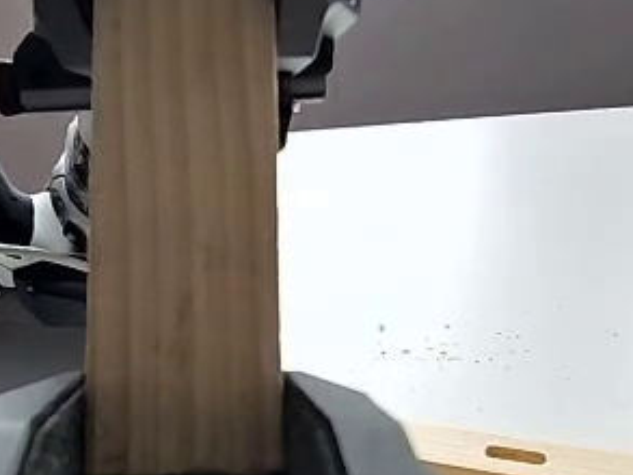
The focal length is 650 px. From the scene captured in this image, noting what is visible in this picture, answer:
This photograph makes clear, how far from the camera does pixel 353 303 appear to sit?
1.812 ft

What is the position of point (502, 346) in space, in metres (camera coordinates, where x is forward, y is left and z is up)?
(0.487, -0.130, -0.079)

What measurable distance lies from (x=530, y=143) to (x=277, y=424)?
736 millimetres

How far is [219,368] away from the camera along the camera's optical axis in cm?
9.8

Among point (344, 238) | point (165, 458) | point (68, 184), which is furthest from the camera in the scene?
point (344, 238)

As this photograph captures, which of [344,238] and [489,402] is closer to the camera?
[489,402]

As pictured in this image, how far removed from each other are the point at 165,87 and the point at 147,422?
57mm

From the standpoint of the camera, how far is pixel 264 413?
97 mm

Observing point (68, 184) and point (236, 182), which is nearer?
point (236, 182)

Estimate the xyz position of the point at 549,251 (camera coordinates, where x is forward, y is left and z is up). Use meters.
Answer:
(0.592, -0.190, -0.015)

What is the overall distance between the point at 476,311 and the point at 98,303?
0.457 m

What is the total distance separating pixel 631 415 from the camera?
1.379 feet

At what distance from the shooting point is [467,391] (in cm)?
44.8

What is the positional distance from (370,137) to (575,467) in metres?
0.556

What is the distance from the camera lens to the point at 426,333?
0.509 meters

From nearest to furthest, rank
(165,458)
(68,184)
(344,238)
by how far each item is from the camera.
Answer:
(165,458) → (68,184) → (344,238)

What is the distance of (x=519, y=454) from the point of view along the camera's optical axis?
1.260ft

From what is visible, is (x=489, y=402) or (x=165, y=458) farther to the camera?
(x=489, y=402)

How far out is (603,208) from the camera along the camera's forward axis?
2.116ft

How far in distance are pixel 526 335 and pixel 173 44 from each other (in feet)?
1.411

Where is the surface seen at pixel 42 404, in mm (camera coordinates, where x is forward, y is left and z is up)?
(79, 35, -21)

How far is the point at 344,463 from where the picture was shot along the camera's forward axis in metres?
0.072

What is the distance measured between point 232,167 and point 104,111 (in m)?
0.024
